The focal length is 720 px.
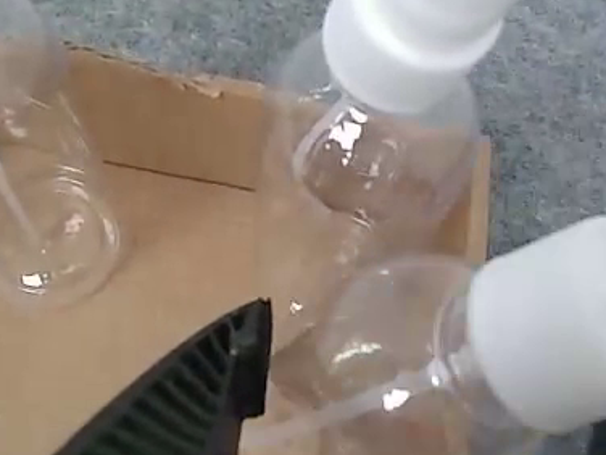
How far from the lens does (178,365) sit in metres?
0.11

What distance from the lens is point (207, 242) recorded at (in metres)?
0.29

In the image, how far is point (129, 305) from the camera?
0.906 feet

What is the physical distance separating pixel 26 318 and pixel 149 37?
0.14 m

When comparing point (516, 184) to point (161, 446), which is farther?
point (516, 184)

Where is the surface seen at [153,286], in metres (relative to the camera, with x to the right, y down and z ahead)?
(-0.056, 0.022, 0.280)

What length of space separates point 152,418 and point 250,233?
0.19m

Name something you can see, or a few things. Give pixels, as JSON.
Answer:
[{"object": "tilted capped bottle", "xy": [535, 347]}]

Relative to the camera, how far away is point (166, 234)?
28.8 cm

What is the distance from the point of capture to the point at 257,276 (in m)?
0.28

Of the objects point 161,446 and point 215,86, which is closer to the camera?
point 161,446

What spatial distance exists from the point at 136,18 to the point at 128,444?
279mm

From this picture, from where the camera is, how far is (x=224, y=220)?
0.29 m

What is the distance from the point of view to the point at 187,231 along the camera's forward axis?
0.948 feet

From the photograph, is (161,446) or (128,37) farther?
(128,37)

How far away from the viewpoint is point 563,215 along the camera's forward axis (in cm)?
31.2

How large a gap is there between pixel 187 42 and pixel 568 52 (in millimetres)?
184

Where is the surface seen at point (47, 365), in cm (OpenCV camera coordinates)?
(-8.9, 4.8, 26.6)
